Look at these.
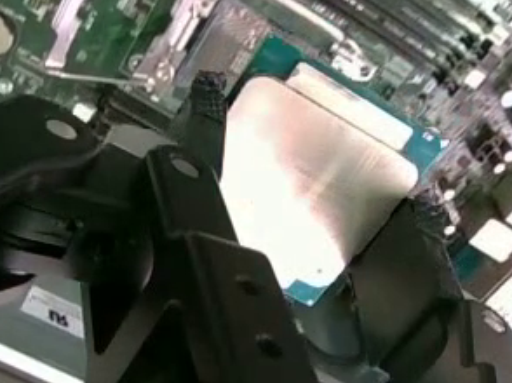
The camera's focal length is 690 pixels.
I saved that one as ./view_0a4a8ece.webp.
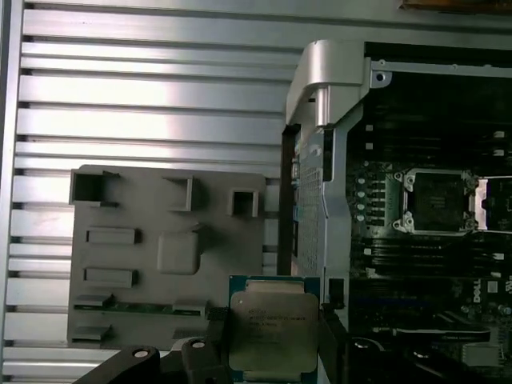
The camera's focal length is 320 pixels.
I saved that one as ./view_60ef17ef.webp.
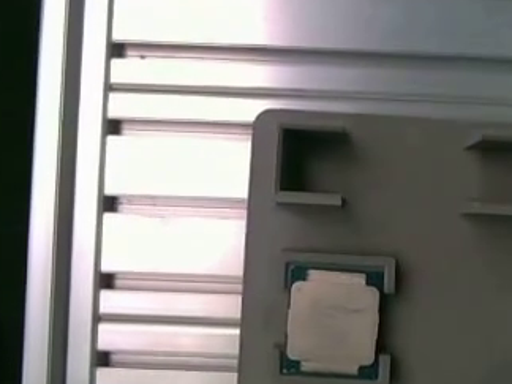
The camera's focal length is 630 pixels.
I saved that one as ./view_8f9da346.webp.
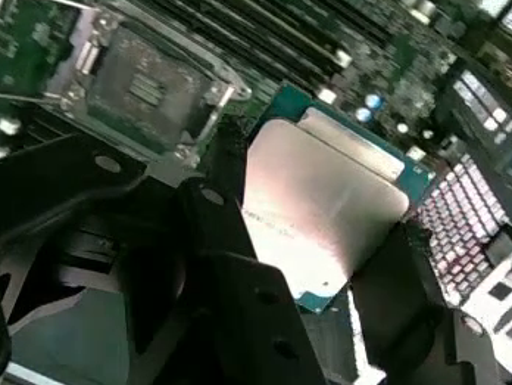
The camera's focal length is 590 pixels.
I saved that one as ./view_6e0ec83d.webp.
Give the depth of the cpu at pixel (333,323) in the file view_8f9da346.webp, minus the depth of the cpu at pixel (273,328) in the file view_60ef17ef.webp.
5.9 in
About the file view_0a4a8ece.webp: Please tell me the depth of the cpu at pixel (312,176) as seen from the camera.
Around 5.9 in
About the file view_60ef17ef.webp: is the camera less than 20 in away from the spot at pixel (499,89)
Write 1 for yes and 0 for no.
1
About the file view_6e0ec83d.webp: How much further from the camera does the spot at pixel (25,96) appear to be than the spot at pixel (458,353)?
Around 9.7 in
